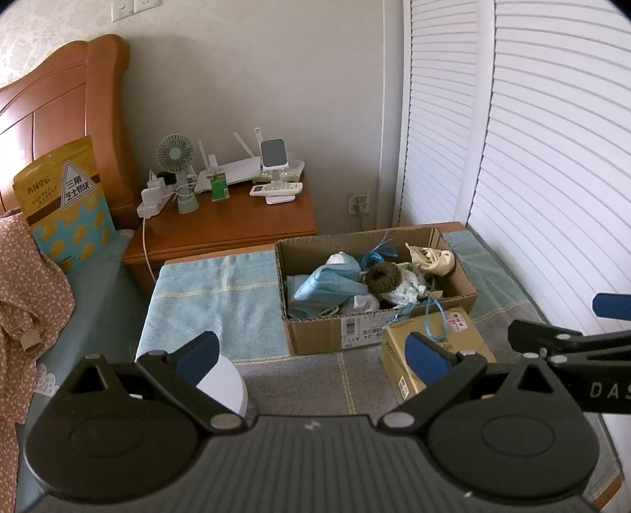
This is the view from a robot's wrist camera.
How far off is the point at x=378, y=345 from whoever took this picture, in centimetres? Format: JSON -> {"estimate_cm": 33.3}
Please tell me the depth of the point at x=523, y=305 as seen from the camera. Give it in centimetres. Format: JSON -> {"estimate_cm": 34.5}
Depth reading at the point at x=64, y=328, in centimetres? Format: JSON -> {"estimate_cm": 45.6}
